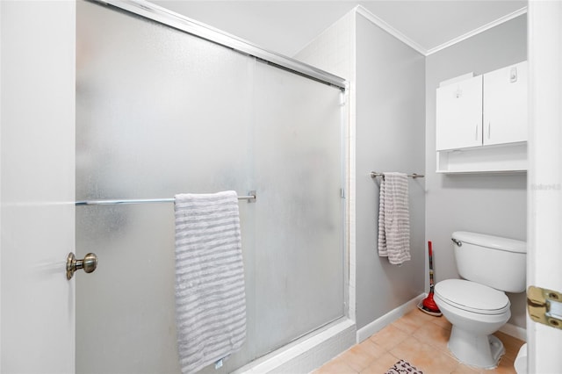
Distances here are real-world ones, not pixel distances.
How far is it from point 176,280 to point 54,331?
0.44 m

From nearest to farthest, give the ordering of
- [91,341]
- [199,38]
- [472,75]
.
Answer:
[91,341], [199,38], [472,75]

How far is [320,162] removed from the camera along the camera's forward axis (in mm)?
1566

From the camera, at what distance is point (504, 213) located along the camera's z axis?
1.74m

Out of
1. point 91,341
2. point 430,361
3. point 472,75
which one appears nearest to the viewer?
point 91,341

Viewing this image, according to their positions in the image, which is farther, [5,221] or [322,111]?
[322,111]

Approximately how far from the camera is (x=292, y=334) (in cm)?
142

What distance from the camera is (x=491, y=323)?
1.32 metres

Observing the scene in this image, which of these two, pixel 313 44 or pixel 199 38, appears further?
pixel 313 44

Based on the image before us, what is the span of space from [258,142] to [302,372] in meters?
1.34

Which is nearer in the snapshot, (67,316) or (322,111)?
(67,316)

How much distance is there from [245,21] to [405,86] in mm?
1391

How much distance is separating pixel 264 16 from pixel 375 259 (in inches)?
77.1

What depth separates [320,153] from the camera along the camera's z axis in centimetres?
157

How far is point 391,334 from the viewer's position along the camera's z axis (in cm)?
173

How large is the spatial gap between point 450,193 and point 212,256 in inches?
80.7

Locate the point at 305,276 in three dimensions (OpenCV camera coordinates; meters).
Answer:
(0.15, 0.57, 1.48)

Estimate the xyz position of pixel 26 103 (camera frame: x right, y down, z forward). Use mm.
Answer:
(-405, -134, 374)

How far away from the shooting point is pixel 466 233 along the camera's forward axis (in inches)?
71.8

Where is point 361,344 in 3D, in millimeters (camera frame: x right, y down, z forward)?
(559, 1097, 1632)

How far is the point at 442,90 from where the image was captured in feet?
6.16

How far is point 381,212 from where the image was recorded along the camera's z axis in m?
1.73

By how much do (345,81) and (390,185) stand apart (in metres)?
0.81
